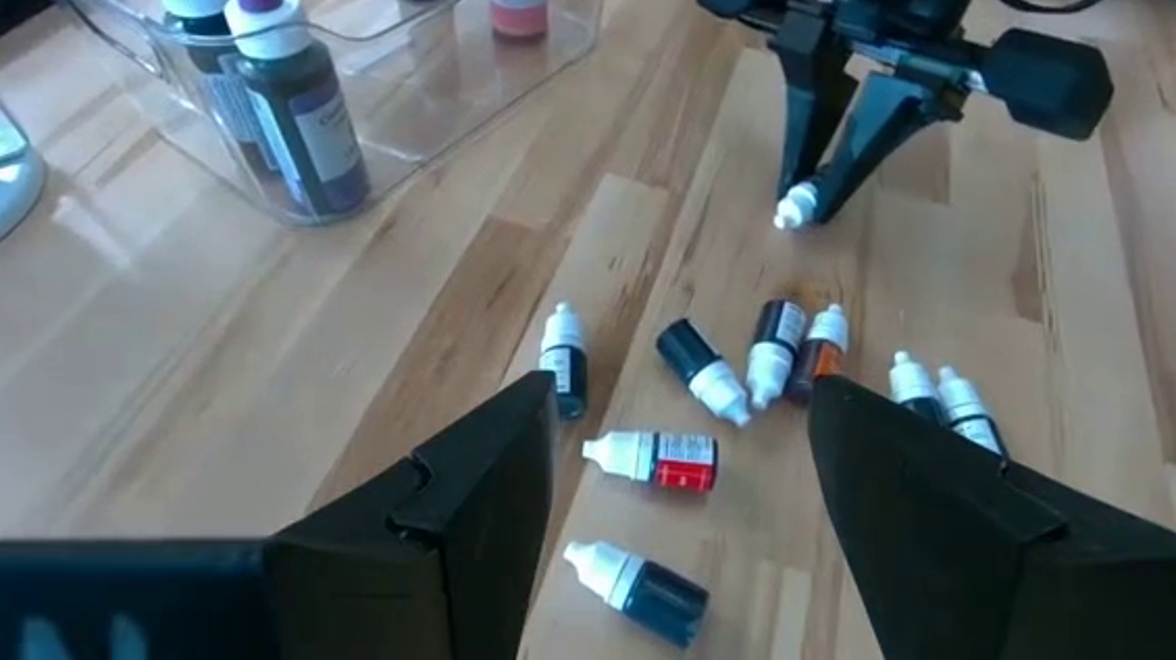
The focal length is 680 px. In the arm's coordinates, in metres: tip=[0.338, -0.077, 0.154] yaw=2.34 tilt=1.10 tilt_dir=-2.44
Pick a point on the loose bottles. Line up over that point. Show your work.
Loose bottles: at (692, 379)
Spot straight below the gripper: (612, 657)
Offset right in the picture: about 0.028 m
Offset up in the picture: about 0.095 m
Picture right, in the arm's axes = (cos(yaw), sin(yaw)) = (cos(2.34), sin(2.34)) = (-0.696, 0.718)
Picture up, in the arm's axes = (-sin(yaw), cos(yaw)) = (-0.718, -0.696)
Move = offset right * picture right + offset up * picture up = 0.028 * (-0.696, 0.718) + 0.095 * (-0.718, -0.696) = (-0.088, -0.046) m
New position = tip + move = (0.338, -0.077) + (-0.088, -0.046) = (0.250, -0.123) m
Length of the move = sqrt((-0.088)^2 + (-0.046)^2) = 0.099 m
Lined up already (within 0.02 m)? 0.099 >= 0.02, so no
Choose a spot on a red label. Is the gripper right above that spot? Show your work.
Red label: at (654, 457)
Spot straight below the gripper: (612, 657)
Offset right in the picture: about 0.012 m
Offset up in the picture: about 0.060 m
Picture right, in the arm's axes = (cos(yaw), sin(yaw)) = (cos(2.34), sin(2.34)) = (-0.696, 0.718)
Picture up, in the arm's axes = (-sin(yaw), cos(yaw)) = (-0.718, -0.696)
Move = offset right * picture right + offset up * picture up = 0.012 * (-0.696, 0.718) + 0.060 * (-0.718, -0.696) = (-0.051, -0.033) m
New position = tip + move = (0.338, -0.077) + (-0.051, -0.033) = (0.287, -0.110) m
Length of the move = sqrt((-0.051)^2 + (-0.033)^2) = 0.061 m
Lined up (within 0.02 m)? 0.061 >= 0.02, so no
